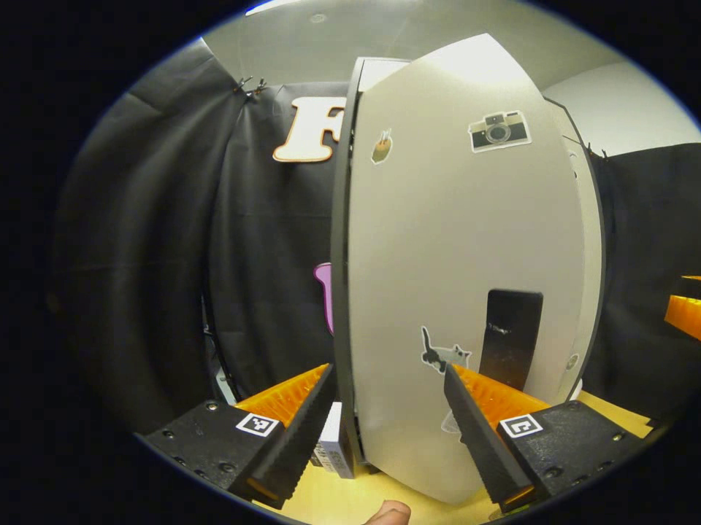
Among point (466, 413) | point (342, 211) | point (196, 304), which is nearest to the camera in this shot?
point (466, 413)

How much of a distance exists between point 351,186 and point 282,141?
0.476 meters

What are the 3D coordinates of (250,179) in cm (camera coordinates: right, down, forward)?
(-30.4, -27.0, 60.3)

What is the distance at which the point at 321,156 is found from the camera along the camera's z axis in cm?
58.7

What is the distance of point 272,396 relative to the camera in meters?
0.094

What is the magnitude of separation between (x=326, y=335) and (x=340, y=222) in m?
0.470

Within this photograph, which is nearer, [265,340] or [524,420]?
[524,420]

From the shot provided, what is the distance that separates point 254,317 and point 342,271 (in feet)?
1.534

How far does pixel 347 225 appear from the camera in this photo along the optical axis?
0.278m

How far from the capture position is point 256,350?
0.615m

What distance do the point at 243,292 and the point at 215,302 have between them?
9.7cm

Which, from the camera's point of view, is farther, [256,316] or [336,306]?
[256,316]

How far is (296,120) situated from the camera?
57.4 cm

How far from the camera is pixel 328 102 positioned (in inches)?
22.53

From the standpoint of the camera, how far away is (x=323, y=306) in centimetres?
63.8

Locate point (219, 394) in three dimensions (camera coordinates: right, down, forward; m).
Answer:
(-0.453, 0.466, 0.553)

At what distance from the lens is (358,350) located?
0.269 m

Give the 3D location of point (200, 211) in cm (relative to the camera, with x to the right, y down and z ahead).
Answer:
(-41.0, -15.3, 52.0)

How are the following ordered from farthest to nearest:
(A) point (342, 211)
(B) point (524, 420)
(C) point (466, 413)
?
(A) point (342, 211) → (C) point (466, 413) → (B) point (524, 420)

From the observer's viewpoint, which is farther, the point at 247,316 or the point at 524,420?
the point at 247,316

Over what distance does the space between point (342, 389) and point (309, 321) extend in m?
0.369

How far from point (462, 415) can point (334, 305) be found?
0.700ft

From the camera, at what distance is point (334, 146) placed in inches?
23.19
